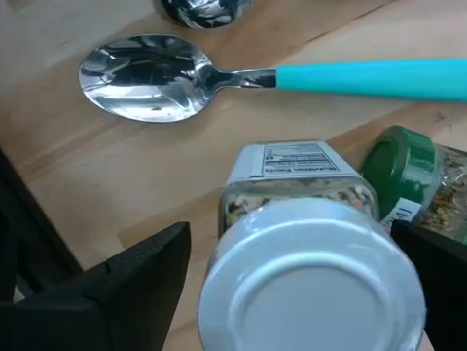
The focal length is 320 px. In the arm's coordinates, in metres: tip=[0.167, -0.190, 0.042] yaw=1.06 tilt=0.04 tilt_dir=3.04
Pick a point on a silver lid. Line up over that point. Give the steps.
Silver lid: at (312, 288)
Going straight down, the gripper lands at: (291, 233)
Error right in the picture ≈ 0.001 m
Error up in the picture ≈ 0.013 m (measured parallel to the ground, though from here the point appears below the landing spot)
Picture right, in the arm's axes = (cos(yaw), sin(yaw)) = (cos(1.06), sin(1.06)) = (0.489, 0.872)
Picture up, in the arm's axes = (-sin(yaw), cos(yaw)) = (-0.872, 0.489)
Move = error right · picture right + error up · picture up = 0.001 · (0.489, 0.872) + 0.013 · (-0.872, 0.489) = (-0.011, 0.007) m
Target = tip + move = (0.167, -0.190) + (-0.011, 0.007) = (0.156, -0.183) m
Length of the move = √((-0.011)² + 0.007²) = 0.013 m
Lined up before moving (within 0.02 m)? 0.013 < 0.02, so yes
